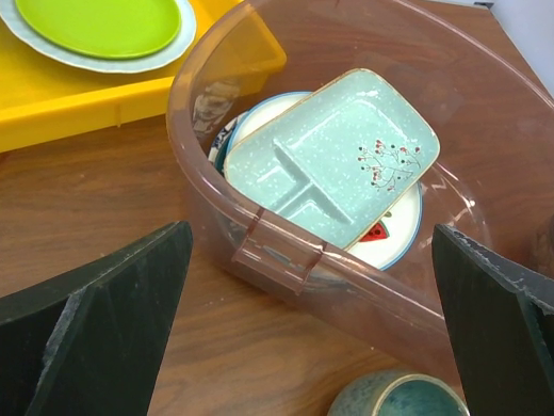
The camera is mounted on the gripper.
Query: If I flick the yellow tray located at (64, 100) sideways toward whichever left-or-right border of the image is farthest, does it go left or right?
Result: right
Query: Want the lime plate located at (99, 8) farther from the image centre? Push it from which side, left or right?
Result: right
